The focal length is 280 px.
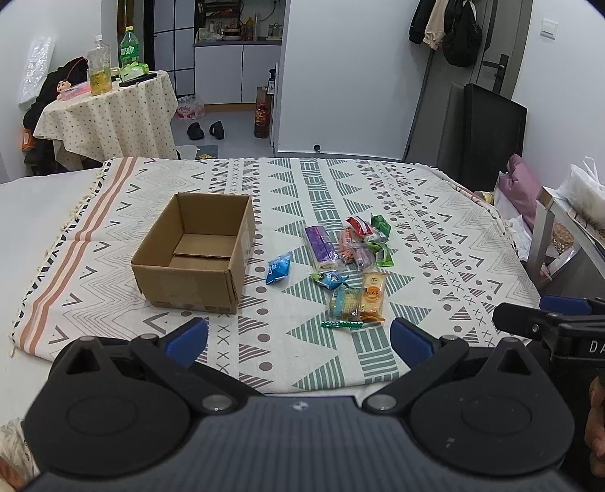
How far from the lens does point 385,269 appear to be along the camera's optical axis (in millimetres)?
534

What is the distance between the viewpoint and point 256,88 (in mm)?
2482

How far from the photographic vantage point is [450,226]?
662mm

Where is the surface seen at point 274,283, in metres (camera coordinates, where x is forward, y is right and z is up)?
(0.486, -0.044, -0.054)

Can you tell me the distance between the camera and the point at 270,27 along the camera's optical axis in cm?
233.1

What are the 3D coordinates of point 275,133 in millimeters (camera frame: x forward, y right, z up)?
(1809, -168, 818)

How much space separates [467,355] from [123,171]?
0.948 meters

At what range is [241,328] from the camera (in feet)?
1.342

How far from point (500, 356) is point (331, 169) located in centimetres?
81.2

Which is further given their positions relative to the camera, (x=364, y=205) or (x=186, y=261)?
(x=364, y=205)

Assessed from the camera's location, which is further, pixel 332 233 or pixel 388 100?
pixel 388 100

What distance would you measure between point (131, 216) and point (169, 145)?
54.5 centimetres

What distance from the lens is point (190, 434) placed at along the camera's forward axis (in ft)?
0.153

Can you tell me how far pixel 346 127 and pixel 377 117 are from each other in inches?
9.00

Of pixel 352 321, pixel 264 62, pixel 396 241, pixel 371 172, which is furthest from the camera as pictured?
pixel 264 62

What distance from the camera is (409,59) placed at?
138.8 centimetres

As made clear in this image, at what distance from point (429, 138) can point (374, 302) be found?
1.544m

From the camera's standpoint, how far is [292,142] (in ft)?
5.807

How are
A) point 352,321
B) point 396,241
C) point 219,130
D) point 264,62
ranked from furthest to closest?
point 264,62, point 219,130, point 396,241, point 352,321

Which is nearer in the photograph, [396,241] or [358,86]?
[396,241]

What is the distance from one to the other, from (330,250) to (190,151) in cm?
174.1

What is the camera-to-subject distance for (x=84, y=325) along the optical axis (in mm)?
360

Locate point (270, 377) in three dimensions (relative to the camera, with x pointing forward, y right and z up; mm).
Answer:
(359, -40, -173)
